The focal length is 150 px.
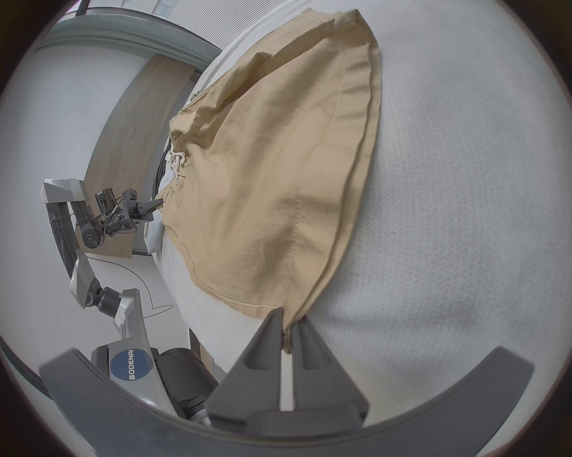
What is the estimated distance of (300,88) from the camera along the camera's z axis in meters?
0.09

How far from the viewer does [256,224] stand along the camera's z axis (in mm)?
79

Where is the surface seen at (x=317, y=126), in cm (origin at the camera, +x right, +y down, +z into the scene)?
(1.8, -5.8, 7.6)

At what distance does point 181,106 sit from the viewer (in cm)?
79.2

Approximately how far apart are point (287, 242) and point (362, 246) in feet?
0.12

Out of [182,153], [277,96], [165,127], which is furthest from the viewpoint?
[165,127]

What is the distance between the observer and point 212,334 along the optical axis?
0.497ft

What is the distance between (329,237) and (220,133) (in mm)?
177

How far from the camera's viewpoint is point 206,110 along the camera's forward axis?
0.584ft

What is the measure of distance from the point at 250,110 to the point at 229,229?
0.11 metres

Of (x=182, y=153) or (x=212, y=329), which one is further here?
(x=182, y=153)

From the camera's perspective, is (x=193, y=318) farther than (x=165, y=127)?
No

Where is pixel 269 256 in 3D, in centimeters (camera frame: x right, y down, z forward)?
(-0.8, 1.4, 8.0)

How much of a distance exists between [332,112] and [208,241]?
6.27 inches

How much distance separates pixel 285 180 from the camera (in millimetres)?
73

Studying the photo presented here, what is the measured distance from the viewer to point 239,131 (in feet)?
0.43

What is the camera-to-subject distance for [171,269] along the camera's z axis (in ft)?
0.93

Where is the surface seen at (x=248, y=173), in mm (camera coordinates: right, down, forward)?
(-28, -42, 111)

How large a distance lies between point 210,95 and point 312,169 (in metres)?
0.22

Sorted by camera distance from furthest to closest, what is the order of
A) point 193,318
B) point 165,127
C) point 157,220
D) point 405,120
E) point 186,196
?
point 165,127 > point 157,220 > point 186,196 > point 193,318 > point 405,120

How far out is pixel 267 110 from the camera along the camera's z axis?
0.10 m

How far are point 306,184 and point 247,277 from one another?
0.202 ft
